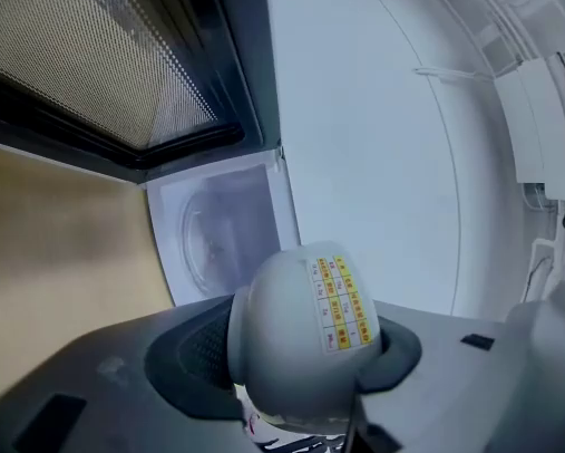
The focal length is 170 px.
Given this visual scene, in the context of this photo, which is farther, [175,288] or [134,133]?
[175,288]

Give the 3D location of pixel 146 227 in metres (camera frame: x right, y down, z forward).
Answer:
(-0.221, 0.004, 0.230)

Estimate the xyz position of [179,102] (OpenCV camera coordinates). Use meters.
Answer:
(-0.082, -0.098, 0.101)

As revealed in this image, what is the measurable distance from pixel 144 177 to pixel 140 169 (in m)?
0.025

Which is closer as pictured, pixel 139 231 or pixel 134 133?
pixel 134 133

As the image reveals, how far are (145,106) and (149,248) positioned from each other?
0.220 meters

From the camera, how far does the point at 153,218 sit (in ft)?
0.741

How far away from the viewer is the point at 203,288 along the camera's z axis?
0.298 meters

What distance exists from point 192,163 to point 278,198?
4.77 inches

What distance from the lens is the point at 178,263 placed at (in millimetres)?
246

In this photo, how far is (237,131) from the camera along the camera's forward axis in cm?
15.6

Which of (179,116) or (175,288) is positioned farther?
(175,288)

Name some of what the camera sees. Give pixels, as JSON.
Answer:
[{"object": "bowl", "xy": [289, 308]}]

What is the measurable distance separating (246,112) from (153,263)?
10.57 inches

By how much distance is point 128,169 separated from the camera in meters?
0.153

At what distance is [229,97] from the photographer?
0.332 feet

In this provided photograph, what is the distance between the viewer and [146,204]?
0.232 metres

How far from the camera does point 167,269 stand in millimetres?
237
